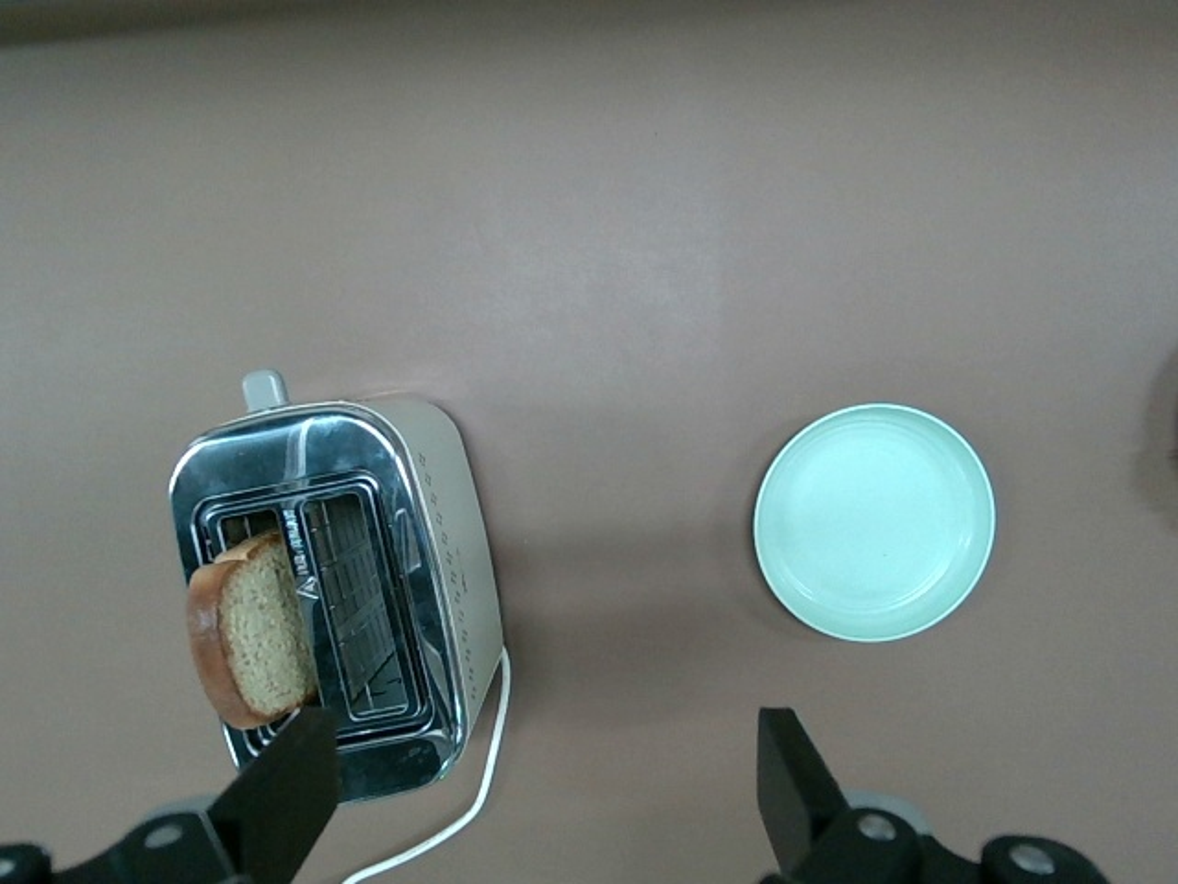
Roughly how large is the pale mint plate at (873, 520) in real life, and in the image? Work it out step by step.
Real span ~ 19.8 cm
Edges: (755, 522), (994, 522)
Apparent span = 994 - 755 = 239 px
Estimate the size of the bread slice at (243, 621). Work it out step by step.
Real span ~ 10.1 cm
Edges: (227, 552), (268, 722)
Apparent span = sqrt((268 - 227)**2 + (722 - 552)**2) = 175 px
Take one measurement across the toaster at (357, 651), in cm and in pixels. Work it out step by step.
Real span ~ 24.5 cm
Edges: (299, 405), (391, 792)
Apparent span = sqrt((391 - 299)**2 + (792 - 405)**2) = 398 px
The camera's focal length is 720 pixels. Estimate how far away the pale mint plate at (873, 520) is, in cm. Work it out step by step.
Distance from the camera = focal length * real span / apparent span = 720 * 19.8 / 239 = 59.6 cm
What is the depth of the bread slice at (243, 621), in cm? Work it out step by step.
Distance from the camera = focal length * real span / apparent span = 720 * 10.1 / 175 = 41.6 cm
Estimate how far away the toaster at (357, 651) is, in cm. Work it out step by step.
Distance from the camera = focal length * real span / apparent span = 720 * 24.5 / 398 = 44.3 cm
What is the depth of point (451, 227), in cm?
58.7
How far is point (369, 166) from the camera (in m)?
0.583
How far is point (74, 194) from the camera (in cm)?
58.8
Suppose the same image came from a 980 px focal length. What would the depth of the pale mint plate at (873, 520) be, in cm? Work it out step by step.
Distance from the camera = focal length * real span / apparent span = 980 * 19.8 / 239 = 81.2 cm
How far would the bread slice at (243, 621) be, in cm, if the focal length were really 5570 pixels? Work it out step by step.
Distance from the camera = focal length * real span / apparent span = 5570 * 10.1 / 175 = 321.5 cm
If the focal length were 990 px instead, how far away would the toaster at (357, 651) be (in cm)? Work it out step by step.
Distance from the camera = focal length * real span / apparent span = 990 * 24.5 / 398 = 60.9 cm
